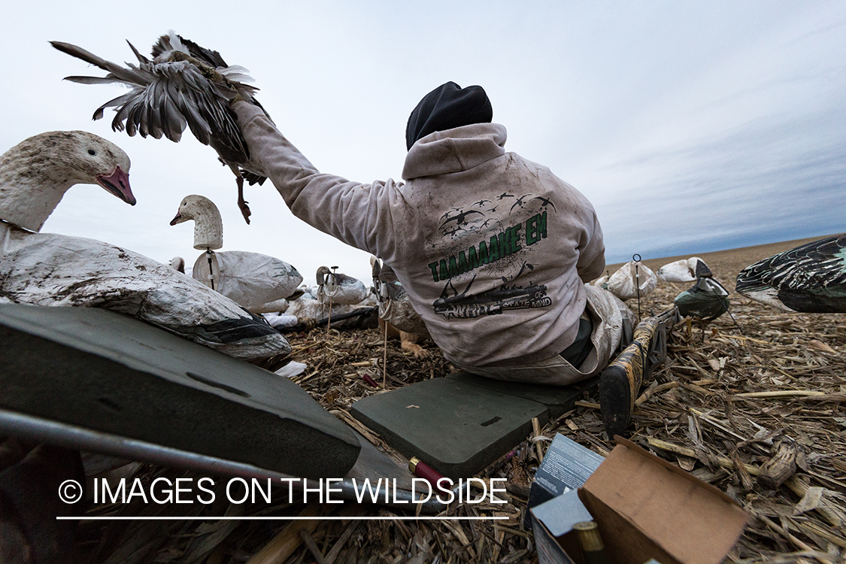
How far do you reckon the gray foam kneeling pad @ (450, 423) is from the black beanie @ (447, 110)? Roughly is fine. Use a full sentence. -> The real-world distance between the gray foam kneeling pad @ (450, 423) and the black beanie @ (447, 110) is approximately 27 in.
